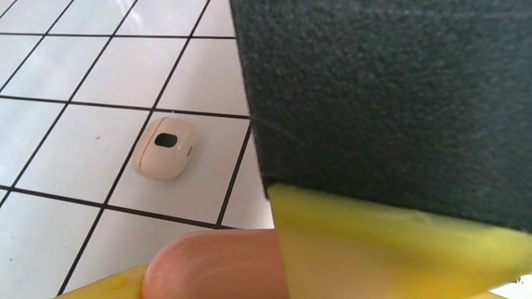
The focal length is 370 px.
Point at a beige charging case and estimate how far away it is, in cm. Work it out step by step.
Location: (164, 147)
Opposite edges: (154, 178), (174, 118)
Apparent size = √((174 - 154)² + (178 - 118)²) = 63 px
Real size ≈ 5.1 cm
Depth = focal length · real size / apparent size = 370 · 5.1 / 63 = 30.0 cm
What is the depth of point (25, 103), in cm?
38.2
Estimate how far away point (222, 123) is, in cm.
31.7
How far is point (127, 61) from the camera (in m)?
0.39
